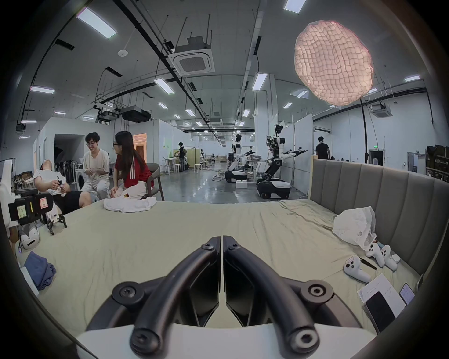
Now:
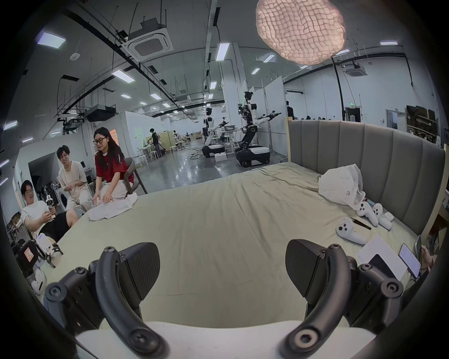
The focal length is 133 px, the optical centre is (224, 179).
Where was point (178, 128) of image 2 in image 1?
[205, 148]
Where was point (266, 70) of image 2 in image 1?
[297, 106]
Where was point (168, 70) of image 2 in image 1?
[206, 90]
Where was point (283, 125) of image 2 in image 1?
[308, 163]
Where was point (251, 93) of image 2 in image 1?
[281, 127]
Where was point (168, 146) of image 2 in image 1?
[193, 162]
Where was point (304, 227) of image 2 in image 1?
[314, 260]
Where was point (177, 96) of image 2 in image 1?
[210, 117]
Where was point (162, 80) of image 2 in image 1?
[199, 98]
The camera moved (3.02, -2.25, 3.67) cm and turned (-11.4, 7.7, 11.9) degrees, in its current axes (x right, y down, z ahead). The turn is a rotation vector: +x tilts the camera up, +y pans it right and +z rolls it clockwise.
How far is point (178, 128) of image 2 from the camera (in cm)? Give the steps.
Same point in image 1: (205, 148)
Lens distortion: too large to triangulate
Estimated depth ≈ 648.5 cm
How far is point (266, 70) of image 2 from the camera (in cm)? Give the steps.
Same point in image 1: (297, 106)
Lens distortion: too large to triangulate
Estimated depth ≈ 542.2 cm
